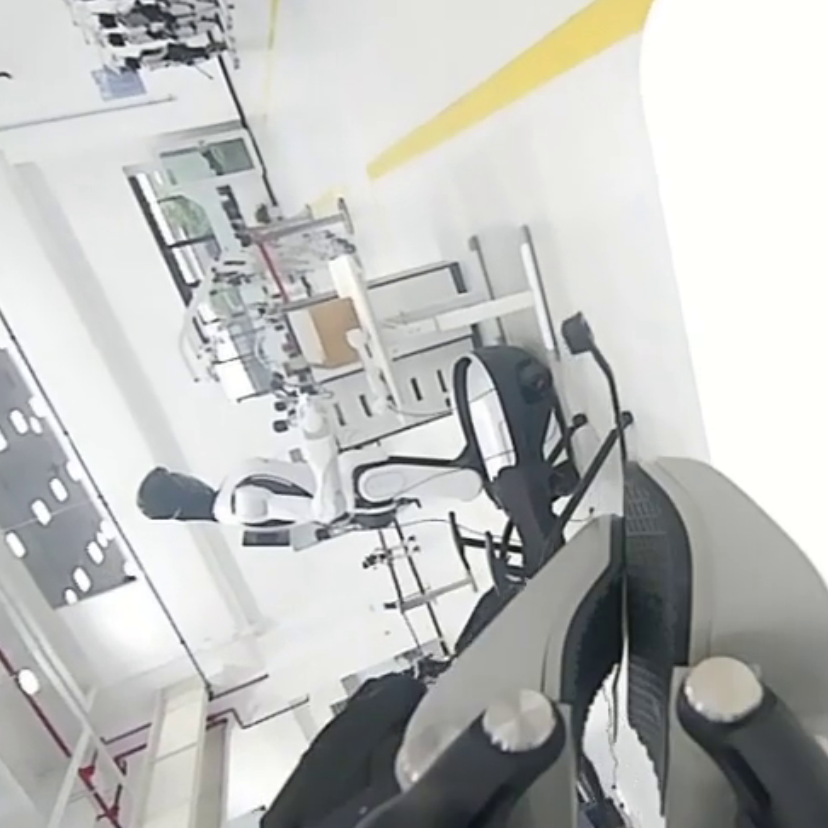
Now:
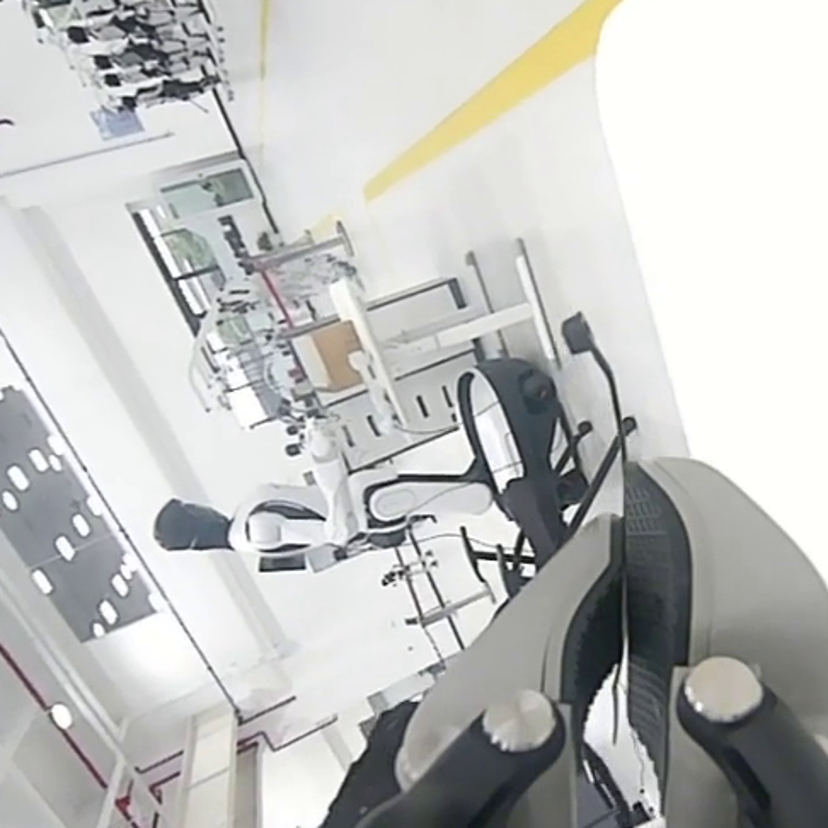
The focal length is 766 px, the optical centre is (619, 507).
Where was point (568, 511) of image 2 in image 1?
[558, 503]
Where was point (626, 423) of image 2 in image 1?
[623, 418]
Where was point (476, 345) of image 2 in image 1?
[474, 330]
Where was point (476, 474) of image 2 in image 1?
[467, 460]
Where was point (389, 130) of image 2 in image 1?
[397, 109]
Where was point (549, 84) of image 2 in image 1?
[565, 72]
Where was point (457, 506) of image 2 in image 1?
[446, 492]
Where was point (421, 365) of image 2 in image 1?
[418, 347]
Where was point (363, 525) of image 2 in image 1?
[351, 505]
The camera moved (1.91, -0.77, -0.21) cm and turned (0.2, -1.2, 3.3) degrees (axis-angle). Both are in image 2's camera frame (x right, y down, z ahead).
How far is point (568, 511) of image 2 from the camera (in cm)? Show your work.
Match in image 1: (558, 503)
Lens distortion: small
Without the rotation = (558, 503) rotated by (-0.2, 1.2, -3.3) degrees = (574, 509)
Shift in x = 574 - 568 = 6 px, too small to triangulate
Estimated depth ≈ 282.6 cm
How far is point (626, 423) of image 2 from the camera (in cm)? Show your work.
Match in image 1: (623, 418)
Lens distortion: small
Without the rotation = (623, 418) rotated by (-0.2, 1.2, -3.3) degrees = (634, 420)
Shift in x = 634 - 626 = 8 px, too small to triangulate
Estimated depth ≈ 235.9 cm
